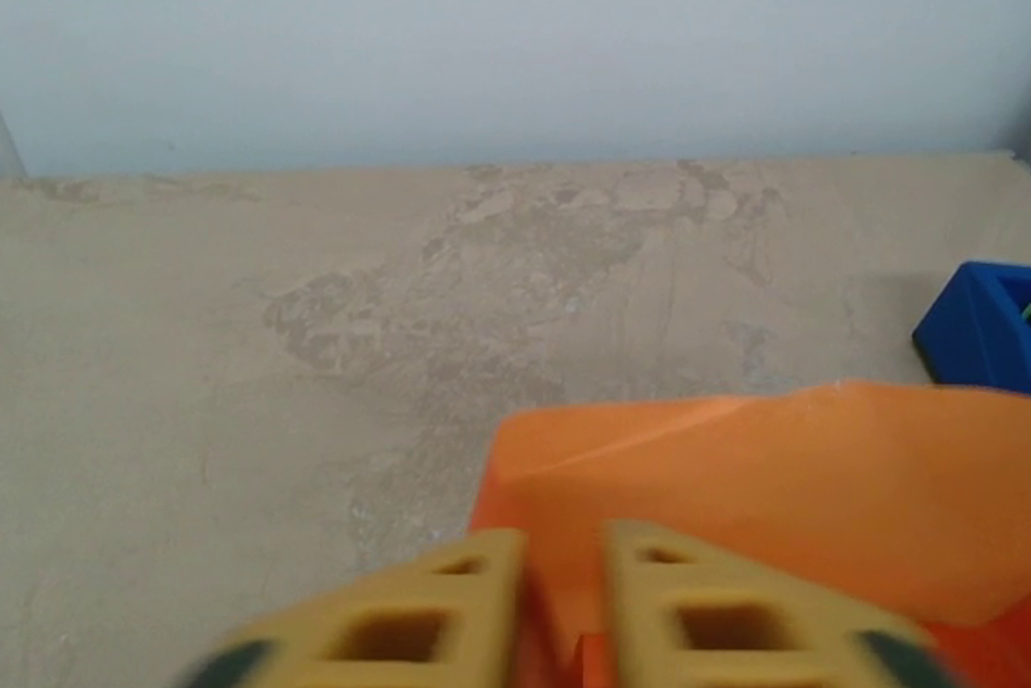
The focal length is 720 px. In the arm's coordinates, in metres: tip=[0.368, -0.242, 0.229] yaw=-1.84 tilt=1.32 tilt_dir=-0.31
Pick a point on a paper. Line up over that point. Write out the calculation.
Paper: at (797, 491)
Spot straight below the gripper: below the image
Offset right in the image ~ 0.048 m
Offset up in the image ~ 0.027 m
Image right, in the arm's axes = (cos(yaw), sin(yaw)) = (cos(-1.84), sin(-1.84)) = (-0.266, -0.964)
Image up, in the arm's axes = (-sin(yaw), cos(yaw)) = (0.964, -0.266)
Move = offset right * image right + offset up * image up = 0.048 * (-0.266, -0.964) + 0.027 * (0.964, -0.266) = (0.013, -0.053) m
Target = tip + move = (0.368, -0.242) + (0.013, -0.053) = (0.381, -0.295) m
Length of the move = sqrt(0.013**2 + (-0.053)**2) = 0.055 m
Lined up before moving (within 0.02 m)? 0.055 >= 0.02, so no
